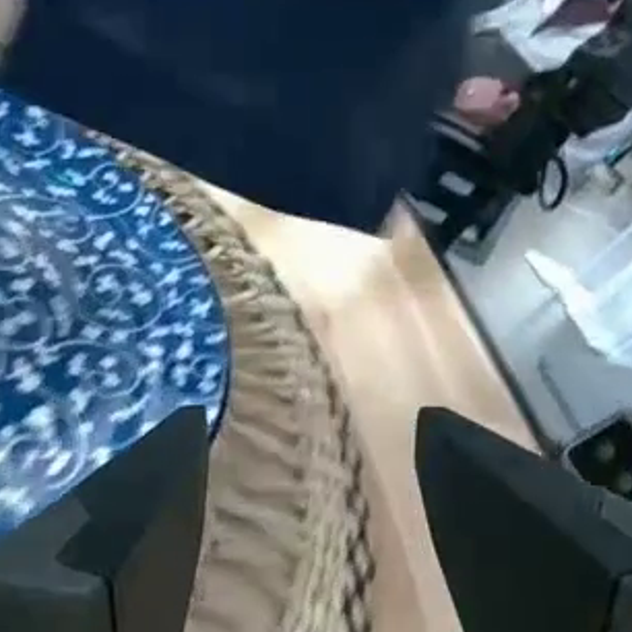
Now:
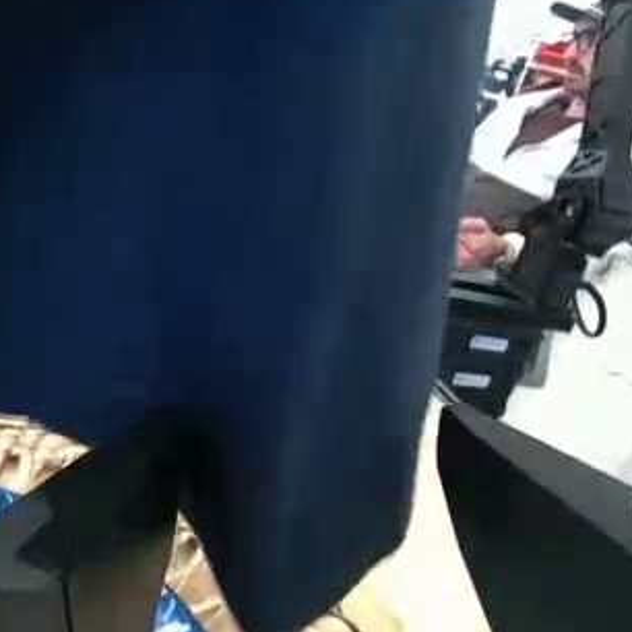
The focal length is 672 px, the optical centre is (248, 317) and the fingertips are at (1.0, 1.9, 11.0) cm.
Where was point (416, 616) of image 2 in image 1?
[341, 320]
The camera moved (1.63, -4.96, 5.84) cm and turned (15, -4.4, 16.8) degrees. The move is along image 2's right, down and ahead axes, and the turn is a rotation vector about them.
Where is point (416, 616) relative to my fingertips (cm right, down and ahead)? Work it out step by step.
In image 1: (341, 320)
Lens distortion: small
Without the rotation = (341, 320) rotated by (-15, 4.4, -16.8) degrees = (421, 462)
Disparity in y = 462 − 616 = -154 px
Pixels from centre = 462 − 317 = 145 px
Depth = (focal length × move down − pixels from centre × move ahead) / disparity = (672 × (-4.96) − 145 × 5.84) / (-154) = (-3333.12 − 846.8) / (-154) = -4179.92 / (-154) = 27.1 cm
Right of the camera = (x − centre x) × depth / focal length = (416 − 248) × 27.1 / 672 = 6.8 cm
Down from the camera = (y − centre y) × depth / focal length = (616 − 317) × 27.1 / 672 = 12.1 cm
From the fingertips = (right, down, depth) − fingertips = (6.8, 12.1, 27.1) − (1.0, 1.9, 11.0) = (5.8, 10.2, 16.1) cm
Between the fingers? no
